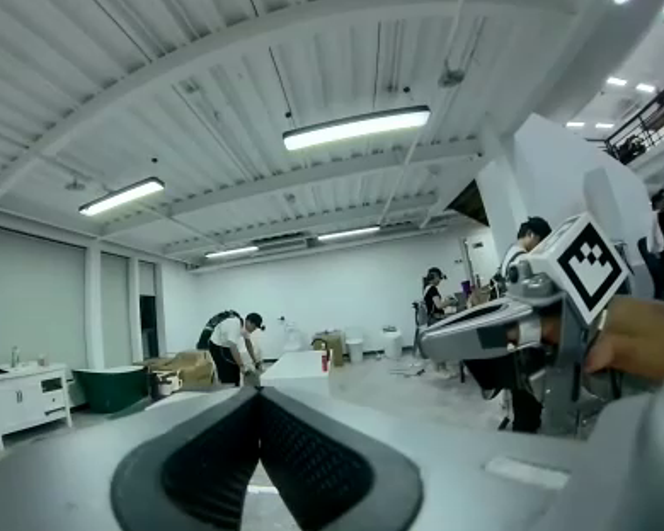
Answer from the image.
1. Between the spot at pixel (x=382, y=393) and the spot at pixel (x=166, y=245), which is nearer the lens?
The spot at pixel (x=382, y=393)
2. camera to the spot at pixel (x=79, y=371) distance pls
Approximately 2.10 m
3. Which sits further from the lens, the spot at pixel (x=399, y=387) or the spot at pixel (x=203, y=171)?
The spot at pixel (x=399, y=387)
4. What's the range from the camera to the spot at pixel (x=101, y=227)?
Approximately 2.93 m
